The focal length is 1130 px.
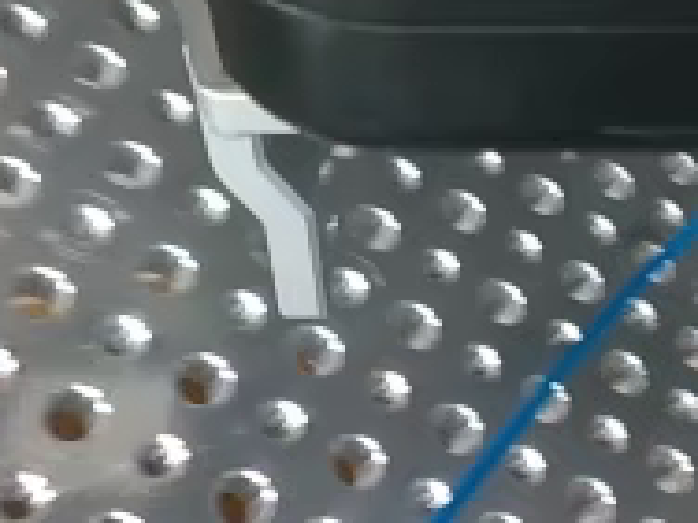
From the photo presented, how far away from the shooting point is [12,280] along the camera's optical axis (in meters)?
0.177

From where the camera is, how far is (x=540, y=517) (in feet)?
0.633

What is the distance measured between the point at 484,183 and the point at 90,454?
0.306ft

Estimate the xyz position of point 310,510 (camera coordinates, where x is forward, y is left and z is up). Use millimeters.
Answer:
(178, 6, -39)

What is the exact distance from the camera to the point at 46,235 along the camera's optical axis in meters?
0.182

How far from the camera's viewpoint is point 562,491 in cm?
19.7

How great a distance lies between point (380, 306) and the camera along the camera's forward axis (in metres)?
0.199

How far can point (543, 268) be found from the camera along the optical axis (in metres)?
0.217

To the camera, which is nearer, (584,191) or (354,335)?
(354,335)

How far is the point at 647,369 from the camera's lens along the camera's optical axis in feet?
0.709

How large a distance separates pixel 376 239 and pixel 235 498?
5.5 cm

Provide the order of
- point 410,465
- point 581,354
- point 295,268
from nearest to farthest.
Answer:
point 295,268 < point 410,465 < point 581,354

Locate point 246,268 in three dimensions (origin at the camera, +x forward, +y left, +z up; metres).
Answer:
(0.193, 0.017, -0.001)

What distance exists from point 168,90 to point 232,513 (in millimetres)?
76

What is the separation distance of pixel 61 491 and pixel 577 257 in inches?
4.25

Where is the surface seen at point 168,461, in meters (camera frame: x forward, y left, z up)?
(0.174, 0.027, -0.030)

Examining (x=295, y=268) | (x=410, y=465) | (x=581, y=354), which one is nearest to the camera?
(x=295, y=268)

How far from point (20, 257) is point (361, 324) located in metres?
0.057

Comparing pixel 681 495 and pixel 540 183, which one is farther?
pixel 540 183

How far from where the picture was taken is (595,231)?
0.229 metres

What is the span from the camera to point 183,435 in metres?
0.176

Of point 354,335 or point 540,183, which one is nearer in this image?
point 354,335
